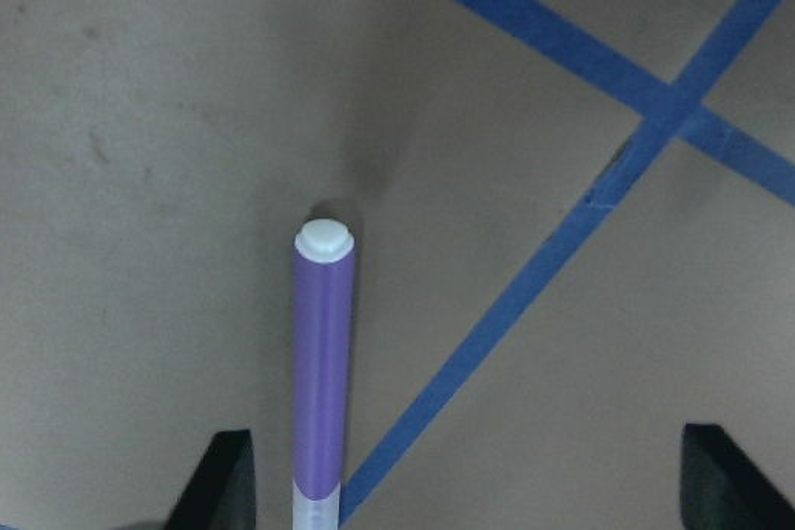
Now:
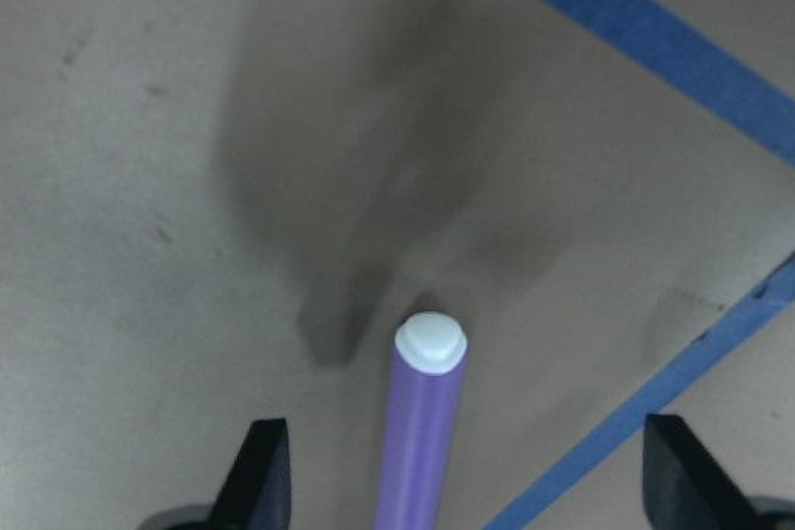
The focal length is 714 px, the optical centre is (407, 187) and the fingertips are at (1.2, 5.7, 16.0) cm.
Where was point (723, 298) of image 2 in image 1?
[561, 203]
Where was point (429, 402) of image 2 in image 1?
[325, 289]
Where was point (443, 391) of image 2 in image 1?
[335, 279]
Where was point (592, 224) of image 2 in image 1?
[447, 141]
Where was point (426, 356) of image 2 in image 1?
[318, 250]
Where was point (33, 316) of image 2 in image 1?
out of view
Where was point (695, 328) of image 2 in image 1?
[543, 231]
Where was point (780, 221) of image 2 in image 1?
[595, 134]
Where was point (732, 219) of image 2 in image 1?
[556, 133]
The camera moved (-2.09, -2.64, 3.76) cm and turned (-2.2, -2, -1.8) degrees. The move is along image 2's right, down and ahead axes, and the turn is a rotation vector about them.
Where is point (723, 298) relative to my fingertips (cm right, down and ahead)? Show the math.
In image 1: (561, 203)
Lens distortion: small
Corrected for the turn = (561, 203) rotated by (2.2, 2, 1.8) degrees = (587, 181)
Parallax in x = 587 - 723 = -136 px
Pixels from centre = 587 - 407 = 180 px
Depth = (focal length * move right - pixels from centre * move ahead) / parallax = (714 * (-2.09) - 180 * 3.76) / (-136) = (-1492.26 - 676.8) / (-136) = -2169.06 / (-136) = 15.9 cm
Right of the camera = (x - centre x) * depth / focal length = (723 - 407) * 15.9 / 714 = 7.0 cm
Down from the camera = (y - centre y) * depth / focal length = (298 - 187) * 15.9 / 714 = 2.5 cm
From the fingertips = (right, down, depth) - fingertips = (7.0, 2.5, 15.9) - (1.2, 5.7, 16.0) = (5.8, -3.2, -0.1) cm
If I closed now, would that point be between the fingertips? no
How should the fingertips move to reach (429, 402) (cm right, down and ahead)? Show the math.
In image 1: (325, 289)
Lens distortion: small
Corrected for the turn = (325, 289) rotated by (2.2, 2, 1.8) degrees = (348, 259)
Parallax in y = 259 - 402 = -143 px
Pixels from centre = 259 - 187 = 72 px
Depth = (focal length * move down - pixels from centre * move ahead) / parallax = (714 * (-2.64) - 72 * 3.76) / (-143) = (-1884.96 - 270.72) / (-143) = -2155.68 / (-143) = 15.1 cm
Right of the camera = (x - centre x) * depth / focal length = (429 - 407) * 15.1 / 714 = 0.5 cm
Down from the camera = (y - centre y) * depth / focal length = (402 - 187) * 15.1 / 714 = 4.5 cm
From the fingertips = (right, down, depth) - fingertips = (0.5, 4.5, 15.1) - (1.2, 5.7, 16.0) = (-0.7, -1.2, -0.9) cm
If I closed now, would that point be between the fingertips? maybe
